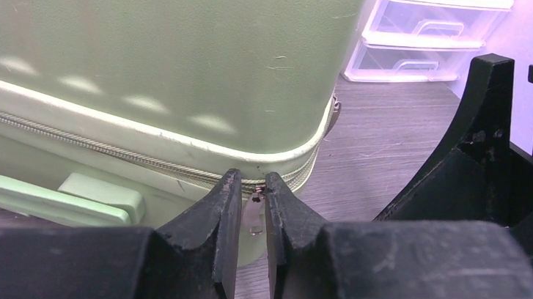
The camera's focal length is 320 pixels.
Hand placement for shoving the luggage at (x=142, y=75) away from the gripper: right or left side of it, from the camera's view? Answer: right
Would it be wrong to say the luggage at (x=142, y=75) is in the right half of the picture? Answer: yes
